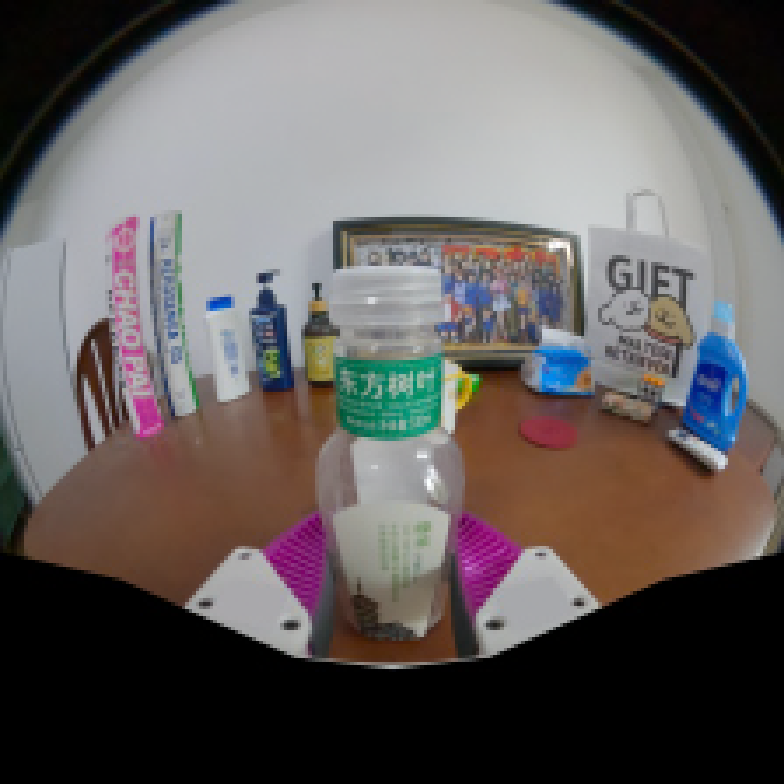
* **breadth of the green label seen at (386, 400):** 0.033 m
